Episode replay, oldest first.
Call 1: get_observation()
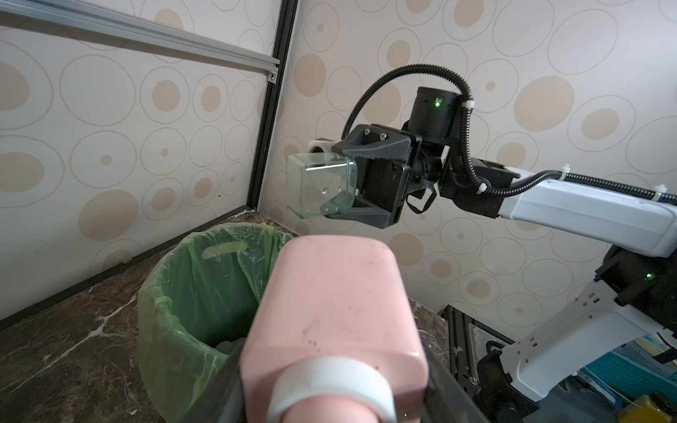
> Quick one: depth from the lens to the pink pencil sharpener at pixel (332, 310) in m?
Approximately 0.077 m.
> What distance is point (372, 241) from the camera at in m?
I'd say 0.108 m.
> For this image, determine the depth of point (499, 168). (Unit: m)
Roughly 0.331 m from the viewpoint.
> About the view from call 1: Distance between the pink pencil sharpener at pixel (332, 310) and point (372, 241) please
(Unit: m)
It comes to 0.039 m.
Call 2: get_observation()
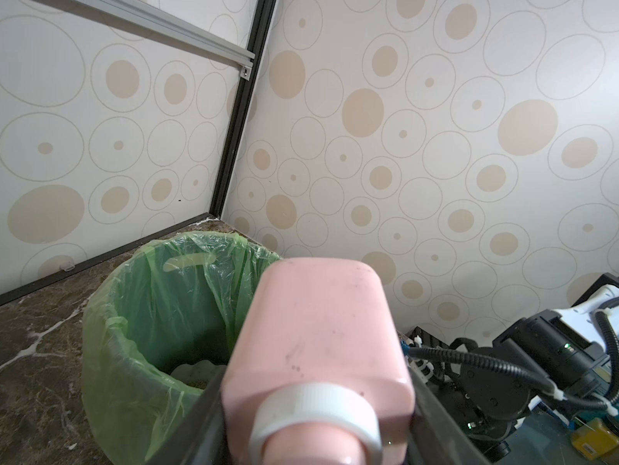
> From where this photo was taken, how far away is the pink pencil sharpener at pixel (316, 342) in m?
Approximately 0.077 m.
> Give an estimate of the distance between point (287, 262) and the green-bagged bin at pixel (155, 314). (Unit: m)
Estimated: 0.269 m.
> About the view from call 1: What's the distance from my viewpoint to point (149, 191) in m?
Approximately 0.550 m.
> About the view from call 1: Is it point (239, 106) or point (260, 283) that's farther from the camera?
The more distant is point (239, 106).
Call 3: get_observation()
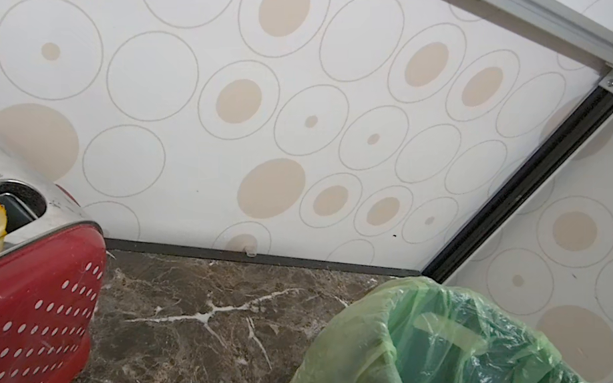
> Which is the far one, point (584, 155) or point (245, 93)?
Point (584, 155) is deeper.
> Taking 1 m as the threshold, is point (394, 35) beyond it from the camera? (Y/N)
N
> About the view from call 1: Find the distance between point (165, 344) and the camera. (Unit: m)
Somewhere near 0.209 m.
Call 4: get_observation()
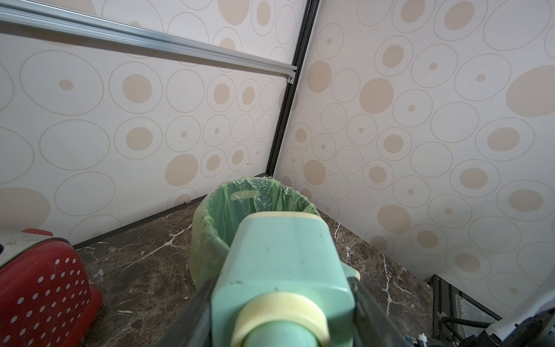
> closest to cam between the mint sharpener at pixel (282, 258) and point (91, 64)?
The mint sharpener at pixel (282, 258) sits closer.
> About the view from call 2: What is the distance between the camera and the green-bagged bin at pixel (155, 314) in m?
Its depth is about 0.304 m.
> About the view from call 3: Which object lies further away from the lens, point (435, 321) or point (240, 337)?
Point (240, 337) is the more distant one.
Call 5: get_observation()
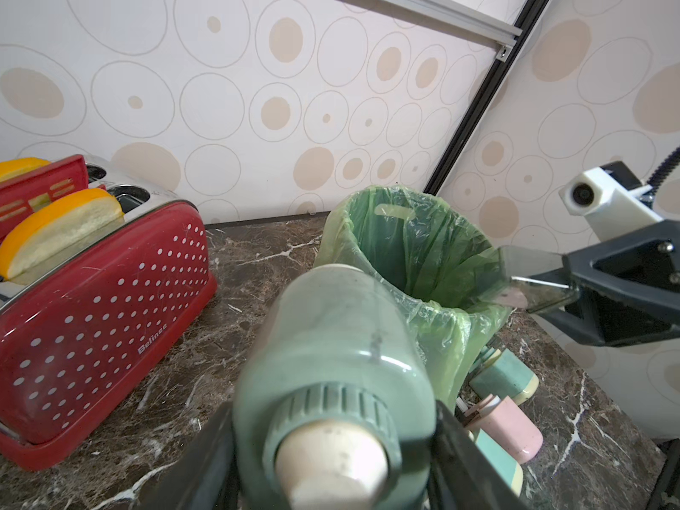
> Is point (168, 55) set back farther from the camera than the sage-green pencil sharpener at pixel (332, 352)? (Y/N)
Y
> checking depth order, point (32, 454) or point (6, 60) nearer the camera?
Looks like point (32, 454).
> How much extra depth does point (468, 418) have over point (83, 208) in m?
by 0.208 m
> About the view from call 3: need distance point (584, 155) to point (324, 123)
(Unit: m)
Around 0.446 m.
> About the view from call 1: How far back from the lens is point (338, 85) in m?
Its depth is about 0.705 m.
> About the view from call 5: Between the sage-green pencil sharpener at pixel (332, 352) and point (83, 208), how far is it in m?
Approximately 0.282 m.
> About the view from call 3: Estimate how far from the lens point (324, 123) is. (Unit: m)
The depth is 0.631 m.
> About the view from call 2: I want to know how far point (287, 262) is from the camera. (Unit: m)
About 0.110 m.
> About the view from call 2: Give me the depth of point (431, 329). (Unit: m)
Approximately 0.760 m.
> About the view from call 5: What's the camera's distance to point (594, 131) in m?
Roughly 0.599 m from the viewpoint.
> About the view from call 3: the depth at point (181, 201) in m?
That's 0.603 m.
